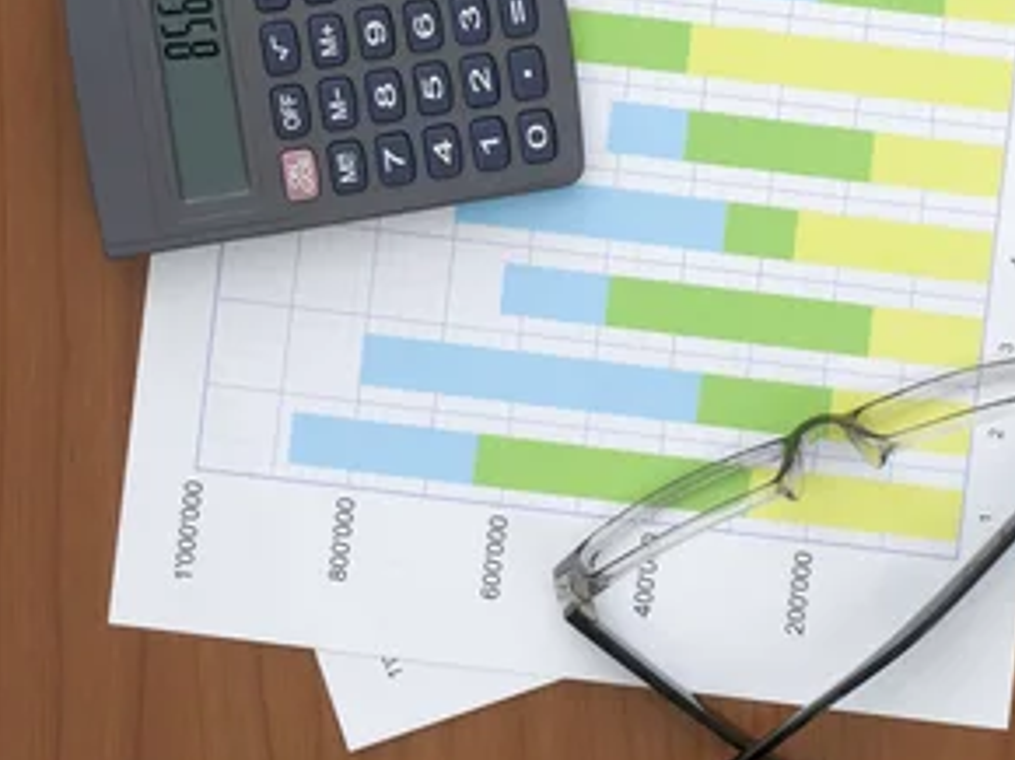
(1) What distance is the calculator from the camera at? Use inches. Roughly is fine.
Solution: 27
(2) What distance separates the bar chart printout at <687, 19> from the camera? Use inches. Roughly is fine.
Solution: 28
(3) dist the calculator at <323, 71> to the eyeglasses at <785, 481>? Use inches. Roughly is fine.
Solution: 6
